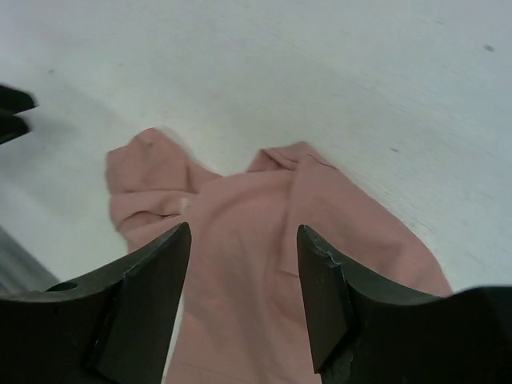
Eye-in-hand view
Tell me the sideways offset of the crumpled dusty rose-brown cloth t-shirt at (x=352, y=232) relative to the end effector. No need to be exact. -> 9 cm right.
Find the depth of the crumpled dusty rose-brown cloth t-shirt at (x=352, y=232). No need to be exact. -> 26 cm.
